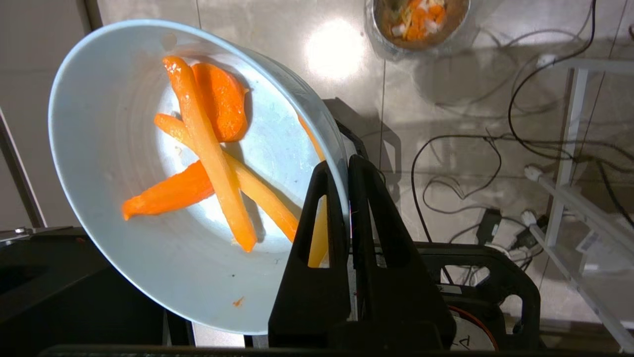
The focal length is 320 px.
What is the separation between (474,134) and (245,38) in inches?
31.30

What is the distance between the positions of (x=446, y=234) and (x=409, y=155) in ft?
1.082

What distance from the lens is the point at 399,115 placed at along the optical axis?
103.1cm

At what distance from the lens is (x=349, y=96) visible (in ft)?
3.409

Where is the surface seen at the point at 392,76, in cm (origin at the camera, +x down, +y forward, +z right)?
(-32.2, 99.3, 22.7)

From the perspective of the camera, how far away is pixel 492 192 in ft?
3.498

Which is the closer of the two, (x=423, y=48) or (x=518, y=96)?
(x=423, y=48)

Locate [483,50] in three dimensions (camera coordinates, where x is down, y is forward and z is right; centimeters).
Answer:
(-37.4, 91.8, 47.5)

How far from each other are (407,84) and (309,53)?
32.3cm

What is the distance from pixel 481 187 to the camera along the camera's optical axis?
106.6cm

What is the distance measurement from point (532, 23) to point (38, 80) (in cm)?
138.3

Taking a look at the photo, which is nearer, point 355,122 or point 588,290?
point 588,290

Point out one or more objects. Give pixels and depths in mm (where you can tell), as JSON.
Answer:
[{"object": "scraps", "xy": [208, 149]}, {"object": "dish", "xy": [114, 123]}, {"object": "trash bin", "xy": [418, 20], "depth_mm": 877}]

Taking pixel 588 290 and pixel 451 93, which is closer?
pixel 588 290

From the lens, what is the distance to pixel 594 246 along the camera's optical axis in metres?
0.769

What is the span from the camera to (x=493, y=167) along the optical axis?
1.035 meters

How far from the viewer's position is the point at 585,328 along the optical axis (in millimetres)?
1204

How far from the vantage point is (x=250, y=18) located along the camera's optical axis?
100.9cm
